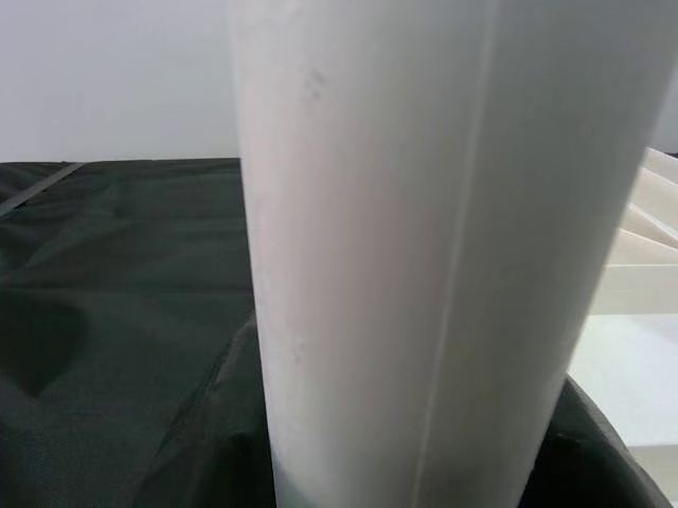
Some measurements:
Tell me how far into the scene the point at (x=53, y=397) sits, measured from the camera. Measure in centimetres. 24 cm
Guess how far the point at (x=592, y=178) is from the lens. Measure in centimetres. 5 cm
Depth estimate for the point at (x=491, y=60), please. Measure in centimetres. 4 cm
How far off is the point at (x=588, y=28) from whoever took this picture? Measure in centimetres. 4 cm
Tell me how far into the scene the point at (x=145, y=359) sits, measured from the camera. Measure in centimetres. 26 cm
